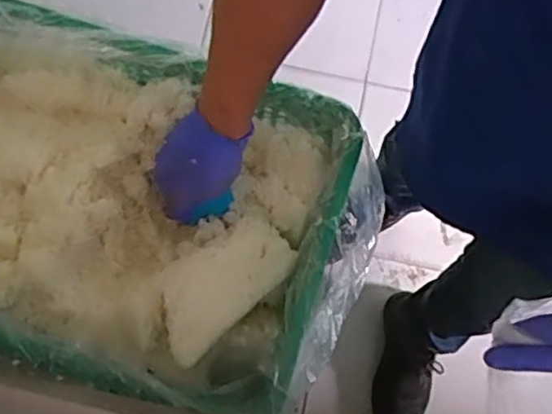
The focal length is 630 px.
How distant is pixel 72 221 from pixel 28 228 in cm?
4.8

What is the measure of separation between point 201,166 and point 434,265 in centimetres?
83.6

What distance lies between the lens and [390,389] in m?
1.261

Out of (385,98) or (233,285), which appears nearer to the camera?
(233,285)

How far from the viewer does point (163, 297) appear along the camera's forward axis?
0.649 metres

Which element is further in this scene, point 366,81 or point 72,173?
point 366,81

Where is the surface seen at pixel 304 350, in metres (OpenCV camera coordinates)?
(0.027, 0.138, 0.613)

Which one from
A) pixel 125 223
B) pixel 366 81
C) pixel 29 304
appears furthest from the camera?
pixel 366 81

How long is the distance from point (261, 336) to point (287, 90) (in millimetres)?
271

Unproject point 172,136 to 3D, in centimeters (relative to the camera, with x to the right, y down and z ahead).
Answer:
(-10.8, -7.4, 64.4)

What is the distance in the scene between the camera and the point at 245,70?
50.4 centimetres

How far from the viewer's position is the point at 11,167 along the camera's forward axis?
662 mm

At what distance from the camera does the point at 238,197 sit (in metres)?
0.739

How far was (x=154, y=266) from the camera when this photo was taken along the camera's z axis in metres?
0.698

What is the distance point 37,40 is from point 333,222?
1.175 ft

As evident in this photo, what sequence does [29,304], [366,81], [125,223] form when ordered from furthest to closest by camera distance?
[366,81]
[125,223]
[29,304]

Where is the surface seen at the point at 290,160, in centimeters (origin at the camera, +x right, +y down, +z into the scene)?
(1.6, -5.5, 72.6)

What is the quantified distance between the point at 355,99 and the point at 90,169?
85.7 centimetres

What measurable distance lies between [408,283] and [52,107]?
87.9cm

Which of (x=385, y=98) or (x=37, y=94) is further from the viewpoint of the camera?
(x=385, y=98)

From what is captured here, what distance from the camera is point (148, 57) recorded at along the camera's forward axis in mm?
651

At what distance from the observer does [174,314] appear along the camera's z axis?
64.6cm

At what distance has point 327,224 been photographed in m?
0.638
